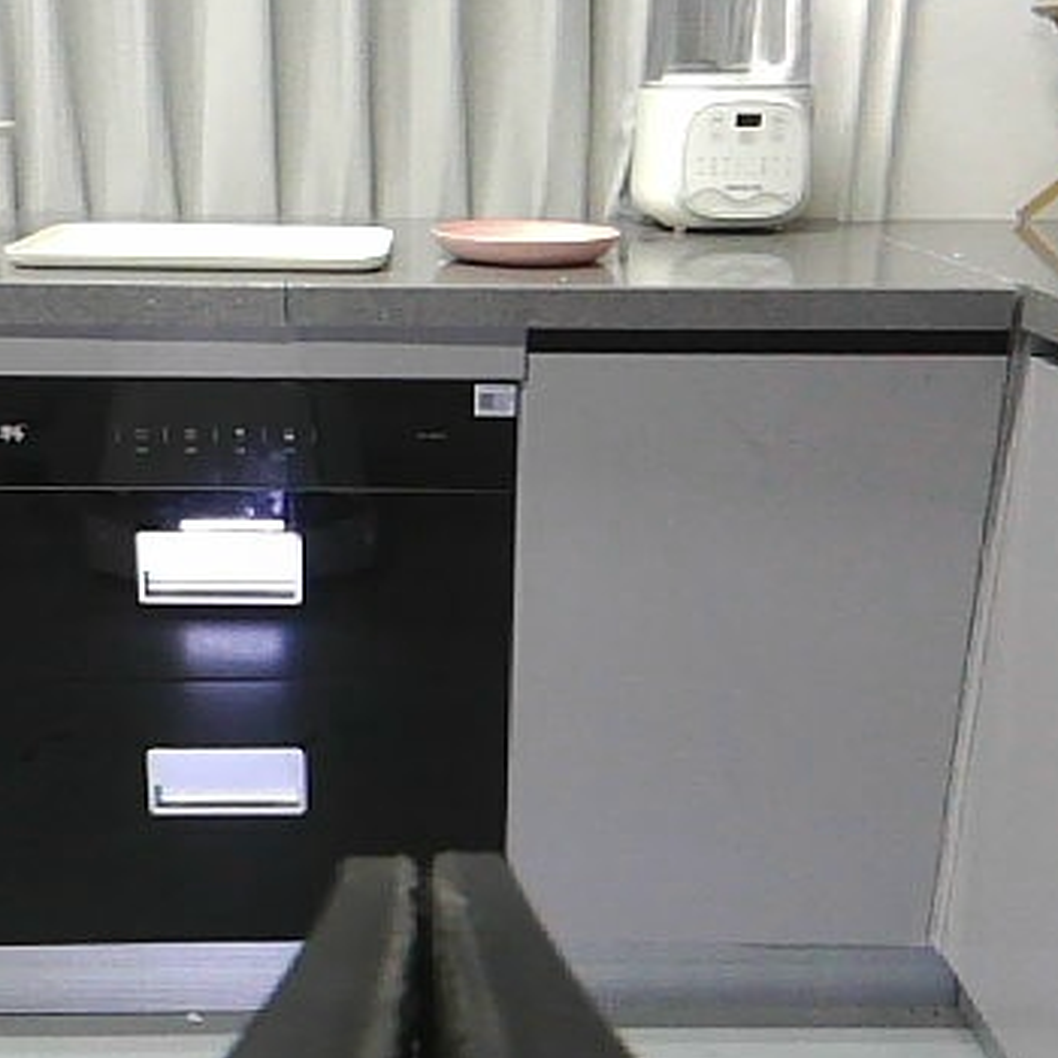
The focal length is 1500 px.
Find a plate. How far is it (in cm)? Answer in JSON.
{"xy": [476, 240], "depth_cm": 151.9}
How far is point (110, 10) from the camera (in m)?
1.905
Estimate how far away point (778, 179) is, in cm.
177.1
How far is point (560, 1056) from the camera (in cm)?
8.6
